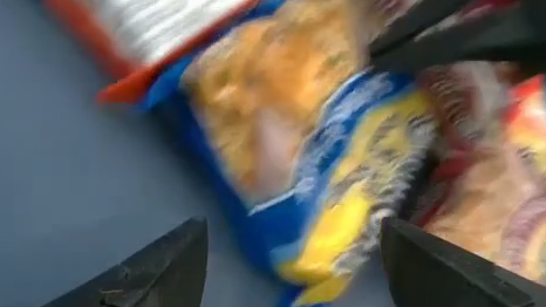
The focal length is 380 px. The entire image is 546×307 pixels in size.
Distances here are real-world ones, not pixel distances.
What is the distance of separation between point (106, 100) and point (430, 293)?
0.11 m

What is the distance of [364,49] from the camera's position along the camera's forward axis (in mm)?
164

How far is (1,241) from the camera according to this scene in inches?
4.00

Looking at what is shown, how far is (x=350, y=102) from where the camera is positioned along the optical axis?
0.498ft

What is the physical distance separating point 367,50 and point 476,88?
2.83 inches

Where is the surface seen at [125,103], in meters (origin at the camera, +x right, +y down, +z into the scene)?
(-0.051, -0.017, 0.129)

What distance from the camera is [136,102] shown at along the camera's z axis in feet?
0.43

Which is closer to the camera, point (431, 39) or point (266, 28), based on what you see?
point (266, 28)

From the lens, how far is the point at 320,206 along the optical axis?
0.14 m

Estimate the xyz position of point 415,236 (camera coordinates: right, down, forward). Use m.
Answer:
(0.034, 0.020, 0.091)

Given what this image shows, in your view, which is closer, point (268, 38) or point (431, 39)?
point (268, 38)

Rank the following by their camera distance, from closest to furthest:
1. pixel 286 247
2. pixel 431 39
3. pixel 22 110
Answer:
1. pixel 22 110
2. pixel 286 247
3. pixel 431 39

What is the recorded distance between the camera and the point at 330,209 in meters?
0.14

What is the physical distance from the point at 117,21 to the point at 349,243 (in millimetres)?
108

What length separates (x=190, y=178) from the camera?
0.461 ft

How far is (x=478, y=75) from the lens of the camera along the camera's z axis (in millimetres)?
195

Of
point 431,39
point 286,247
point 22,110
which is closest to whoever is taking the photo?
point 22,110

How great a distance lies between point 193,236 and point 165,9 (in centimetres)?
6.7

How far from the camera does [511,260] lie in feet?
0.66

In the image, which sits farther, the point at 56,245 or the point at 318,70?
the point at 318,70

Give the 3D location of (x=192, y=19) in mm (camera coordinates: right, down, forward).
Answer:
(-25, -42, 118)

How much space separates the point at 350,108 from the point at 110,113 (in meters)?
0.09

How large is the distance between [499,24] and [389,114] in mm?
52
